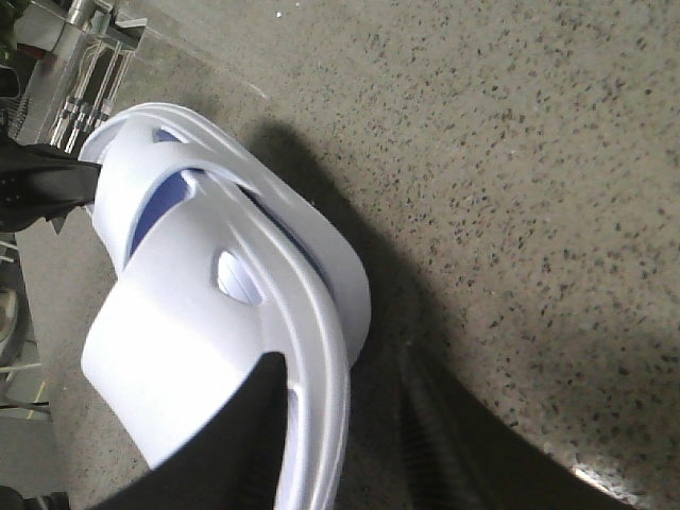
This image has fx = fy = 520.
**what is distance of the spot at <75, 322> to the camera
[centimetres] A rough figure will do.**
58 centimetres

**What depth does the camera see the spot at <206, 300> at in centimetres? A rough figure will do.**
21 centimetres

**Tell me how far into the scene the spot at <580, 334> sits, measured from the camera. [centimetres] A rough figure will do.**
17 centimetres

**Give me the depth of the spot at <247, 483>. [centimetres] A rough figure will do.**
7 centimetres

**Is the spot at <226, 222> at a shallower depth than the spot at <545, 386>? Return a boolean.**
False

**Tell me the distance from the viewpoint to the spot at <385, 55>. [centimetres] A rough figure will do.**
30 centimetres

